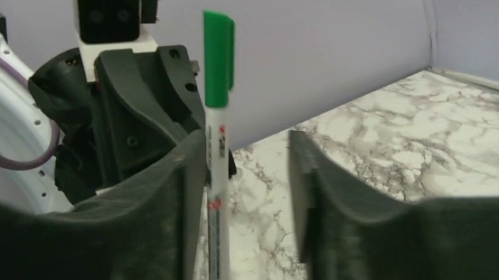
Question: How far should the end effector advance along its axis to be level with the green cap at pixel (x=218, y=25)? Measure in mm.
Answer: 37 mm.

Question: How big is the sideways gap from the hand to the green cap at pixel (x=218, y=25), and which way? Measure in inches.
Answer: Left by 0.5 in.

